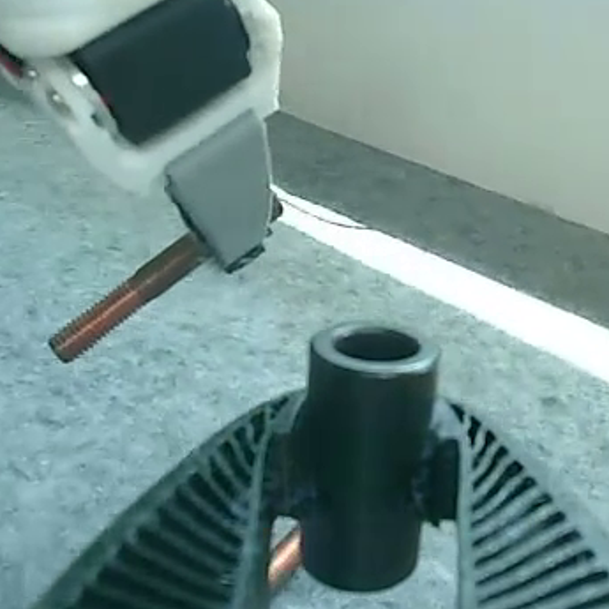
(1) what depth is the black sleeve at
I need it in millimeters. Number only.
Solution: 111
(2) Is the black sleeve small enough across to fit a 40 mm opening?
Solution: yes
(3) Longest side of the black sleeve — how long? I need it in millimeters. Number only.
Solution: 40
